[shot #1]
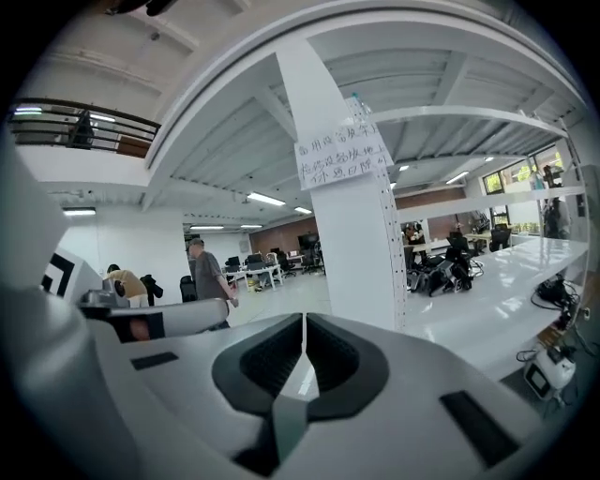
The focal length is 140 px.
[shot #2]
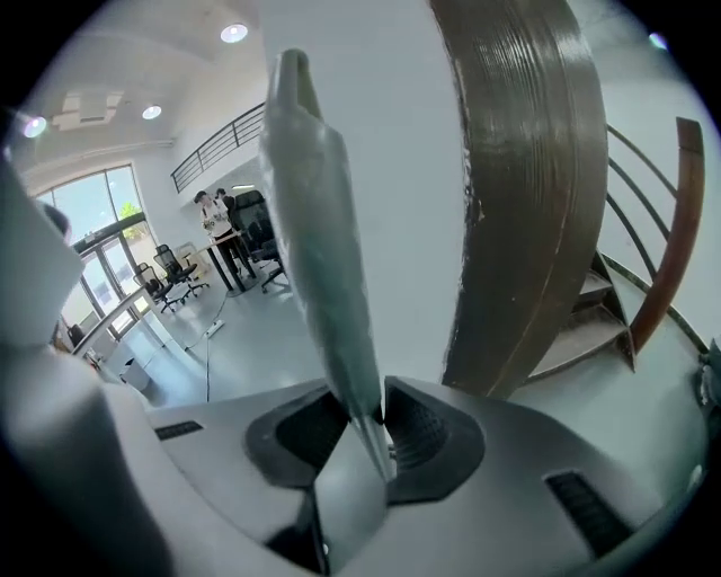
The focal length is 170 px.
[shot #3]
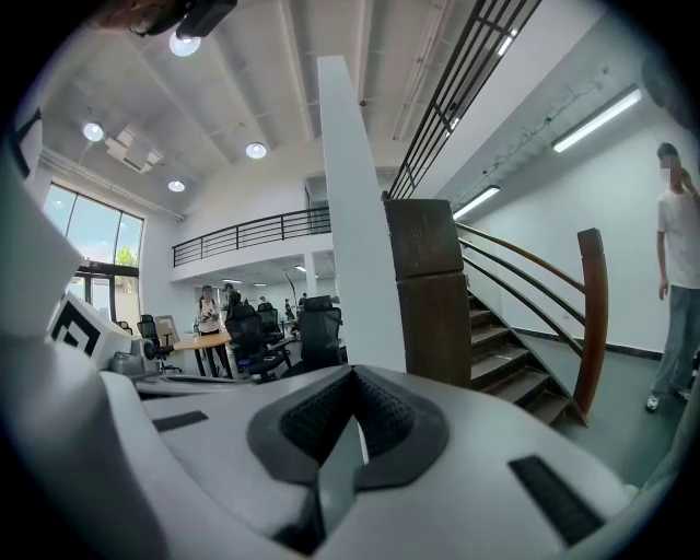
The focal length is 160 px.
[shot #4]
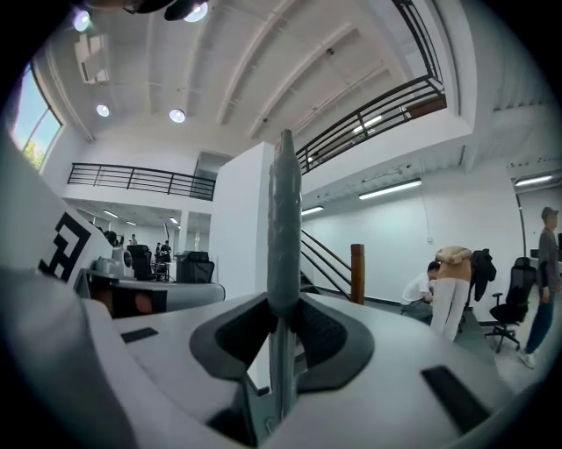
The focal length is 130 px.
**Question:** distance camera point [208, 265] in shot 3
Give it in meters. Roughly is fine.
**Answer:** About 4.1 m

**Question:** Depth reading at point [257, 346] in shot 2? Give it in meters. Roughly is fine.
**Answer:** About 1.2 m

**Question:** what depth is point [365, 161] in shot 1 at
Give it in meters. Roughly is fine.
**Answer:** About 0.4 m

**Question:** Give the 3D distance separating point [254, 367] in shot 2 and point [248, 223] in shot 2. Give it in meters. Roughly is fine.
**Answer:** About 1.6 m

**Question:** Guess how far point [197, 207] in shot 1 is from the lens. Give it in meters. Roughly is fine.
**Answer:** About 3.2 m

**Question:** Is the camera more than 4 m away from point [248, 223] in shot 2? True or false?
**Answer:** False

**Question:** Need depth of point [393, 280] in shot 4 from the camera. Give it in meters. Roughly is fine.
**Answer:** About 2.1 m

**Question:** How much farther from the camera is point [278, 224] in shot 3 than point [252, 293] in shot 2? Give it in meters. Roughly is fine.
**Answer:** 2.5 m

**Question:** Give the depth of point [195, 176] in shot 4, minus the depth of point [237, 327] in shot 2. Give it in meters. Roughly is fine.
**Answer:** 2.5 m

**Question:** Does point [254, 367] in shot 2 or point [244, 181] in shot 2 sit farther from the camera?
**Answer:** Point [244, 181] in shot 2

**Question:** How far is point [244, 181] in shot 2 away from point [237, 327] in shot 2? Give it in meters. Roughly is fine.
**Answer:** About 5.3 m

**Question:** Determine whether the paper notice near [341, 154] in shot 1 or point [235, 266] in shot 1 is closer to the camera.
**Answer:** The paper notice near [341, 154] in shot 1

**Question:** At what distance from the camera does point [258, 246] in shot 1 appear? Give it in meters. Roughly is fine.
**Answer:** About 6.1 m

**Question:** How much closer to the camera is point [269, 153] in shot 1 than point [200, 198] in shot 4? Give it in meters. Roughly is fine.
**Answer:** 2.1 m

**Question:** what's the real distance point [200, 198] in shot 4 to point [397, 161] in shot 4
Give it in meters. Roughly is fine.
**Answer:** About 5.2 m

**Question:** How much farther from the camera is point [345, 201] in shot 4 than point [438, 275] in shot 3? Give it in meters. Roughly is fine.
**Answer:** 2.9 m

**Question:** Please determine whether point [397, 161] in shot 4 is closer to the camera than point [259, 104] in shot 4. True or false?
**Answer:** True

